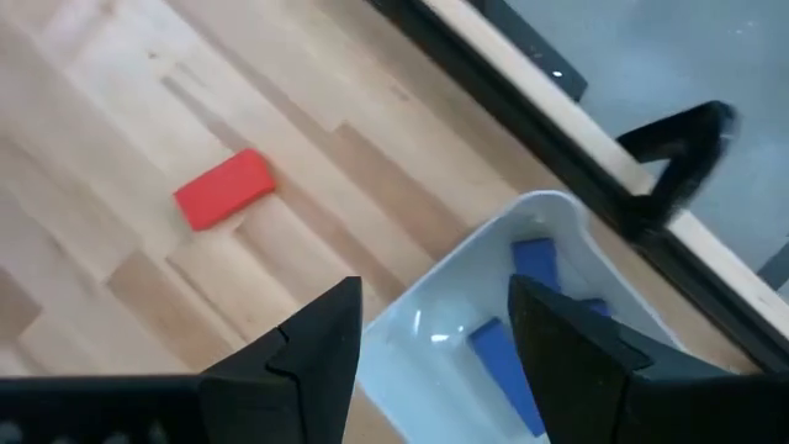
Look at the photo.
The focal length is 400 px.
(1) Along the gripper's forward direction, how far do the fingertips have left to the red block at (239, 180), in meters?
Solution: Still 0.165 m.
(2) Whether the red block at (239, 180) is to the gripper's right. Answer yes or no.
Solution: no
